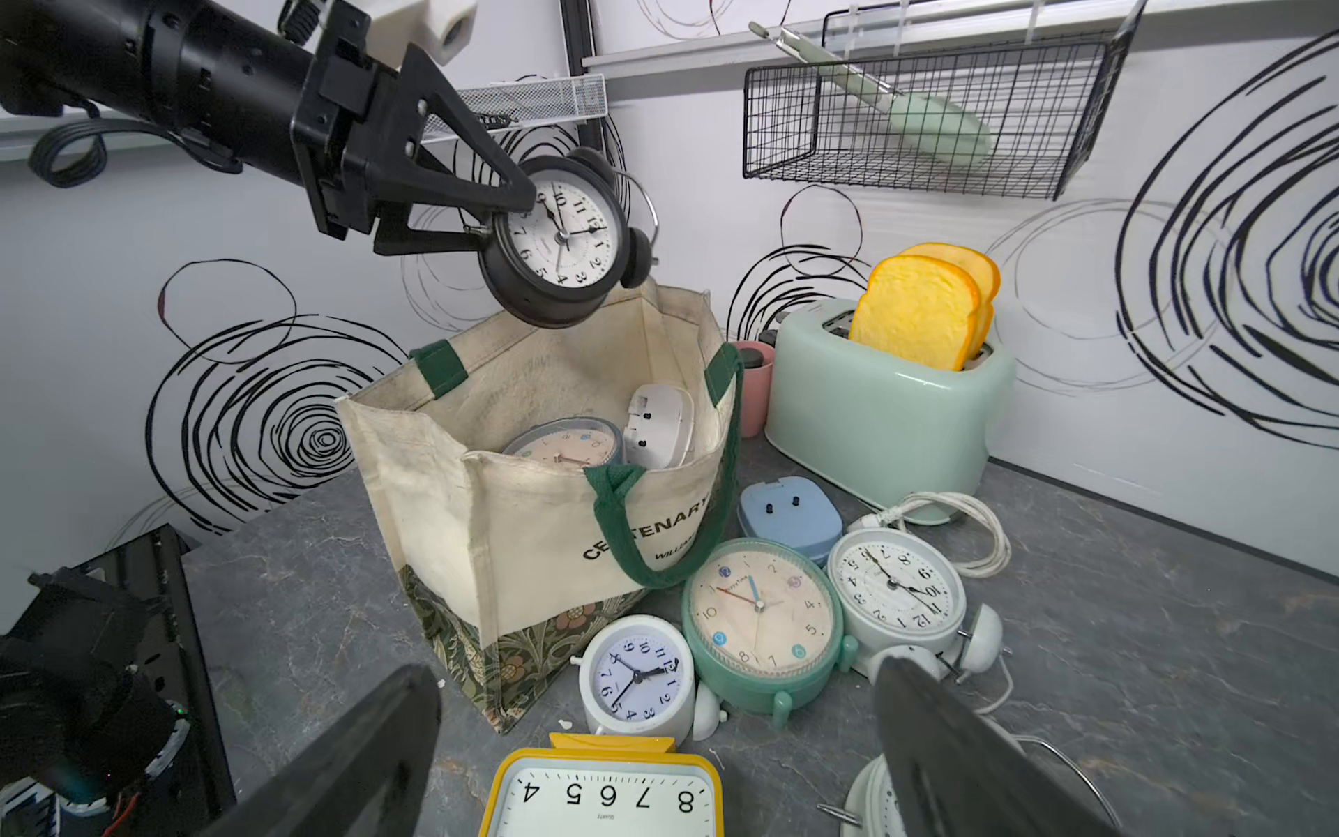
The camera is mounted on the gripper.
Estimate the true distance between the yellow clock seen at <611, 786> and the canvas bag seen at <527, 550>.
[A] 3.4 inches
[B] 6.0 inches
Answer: [B] 6.0 inches
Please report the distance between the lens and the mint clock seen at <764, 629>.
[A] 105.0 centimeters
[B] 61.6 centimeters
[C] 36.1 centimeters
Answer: [C] 36.1 centimeters
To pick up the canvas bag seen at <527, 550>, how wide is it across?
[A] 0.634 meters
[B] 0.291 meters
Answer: [B] 0.291 meters
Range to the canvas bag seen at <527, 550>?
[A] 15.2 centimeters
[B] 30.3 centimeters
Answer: [B] 30.3 centimeters
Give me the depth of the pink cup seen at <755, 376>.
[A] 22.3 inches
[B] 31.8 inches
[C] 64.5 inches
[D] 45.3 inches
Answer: [A] 22.3 inches
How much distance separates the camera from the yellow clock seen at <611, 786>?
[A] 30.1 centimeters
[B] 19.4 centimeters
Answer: [A] 30.1 centimeters
